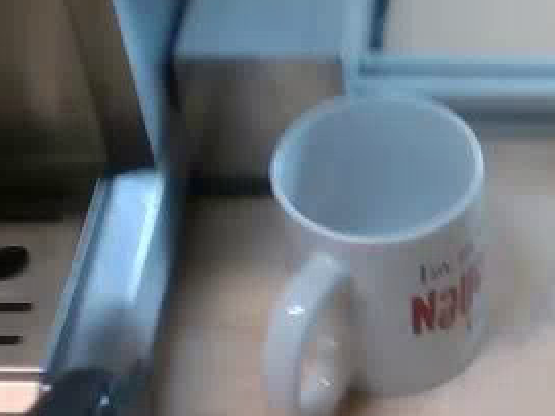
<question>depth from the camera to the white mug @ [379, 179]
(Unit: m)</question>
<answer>0.515 m</answer>
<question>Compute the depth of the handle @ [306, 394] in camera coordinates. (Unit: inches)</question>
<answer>18.7 in</answer>
